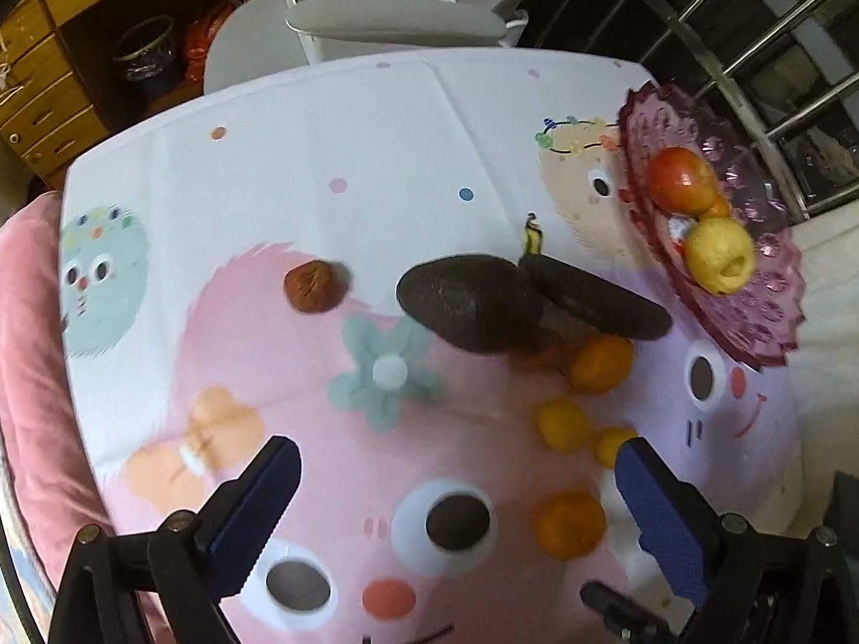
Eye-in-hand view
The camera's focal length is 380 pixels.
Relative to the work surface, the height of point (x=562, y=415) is 2.4 centimetres.
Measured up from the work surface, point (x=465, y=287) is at 4.8 centimetres.
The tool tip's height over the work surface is 9.9 centimetres.
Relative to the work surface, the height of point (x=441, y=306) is 4.0 centimetres.
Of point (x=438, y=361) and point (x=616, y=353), point (x=616, y=353) is higher.
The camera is 22.9 centimetres above the work surface.
